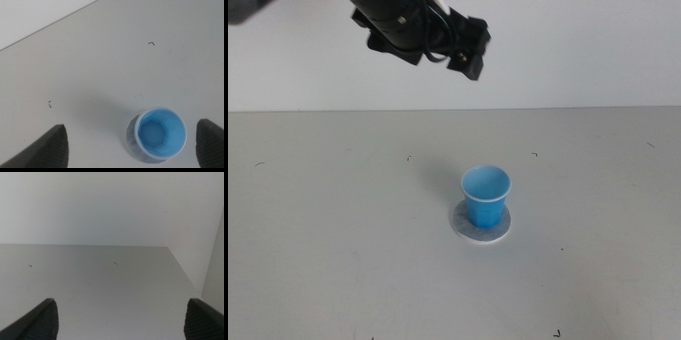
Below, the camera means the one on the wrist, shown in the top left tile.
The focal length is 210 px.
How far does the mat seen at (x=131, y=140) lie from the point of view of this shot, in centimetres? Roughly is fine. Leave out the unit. 35
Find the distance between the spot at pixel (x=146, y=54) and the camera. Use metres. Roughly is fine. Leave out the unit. 0.40
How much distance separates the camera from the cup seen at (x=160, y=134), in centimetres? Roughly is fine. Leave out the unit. 35
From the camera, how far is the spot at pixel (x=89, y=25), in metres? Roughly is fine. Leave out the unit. 0.43
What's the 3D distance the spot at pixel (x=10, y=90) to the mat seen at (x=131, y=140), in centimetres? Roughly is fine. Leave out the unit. 23
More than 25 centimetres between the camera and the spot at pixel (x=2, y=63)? yes
